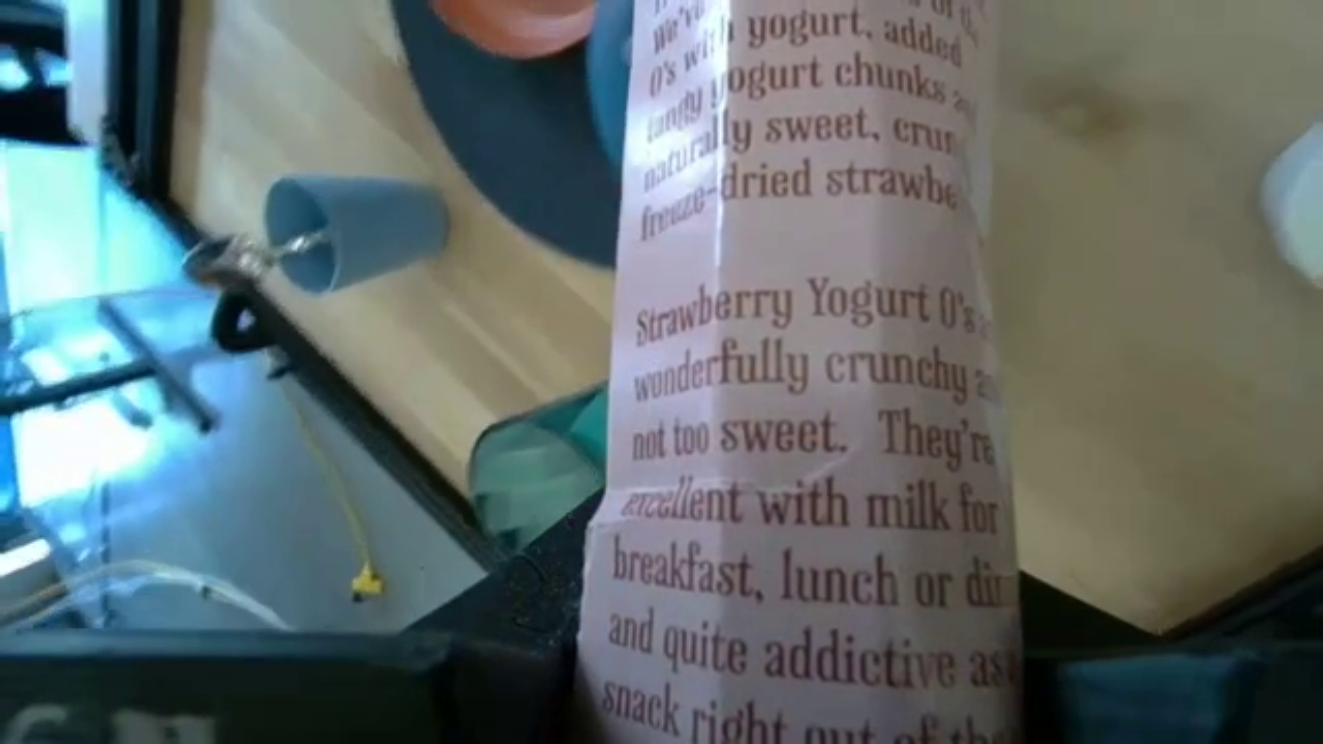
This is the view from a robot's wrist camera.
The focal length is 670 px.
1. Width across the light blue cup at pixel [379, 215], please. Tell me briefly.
7.0 cm wide.
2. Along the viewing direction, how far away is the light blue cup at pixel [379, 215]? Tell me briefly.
44.3 cm.
